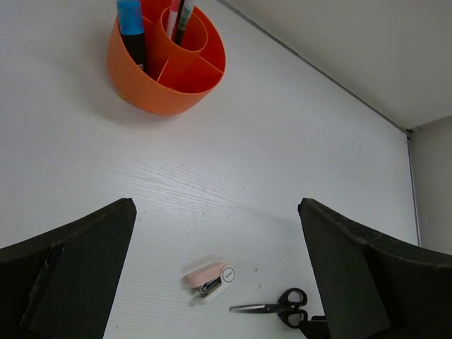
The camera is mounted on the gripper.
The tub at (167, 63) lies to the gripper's left.
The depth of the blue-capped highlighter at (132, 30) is 0.31 m.
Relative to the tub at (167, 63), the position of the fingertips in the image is lower.
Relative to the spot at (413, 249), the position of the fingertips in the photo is higher.
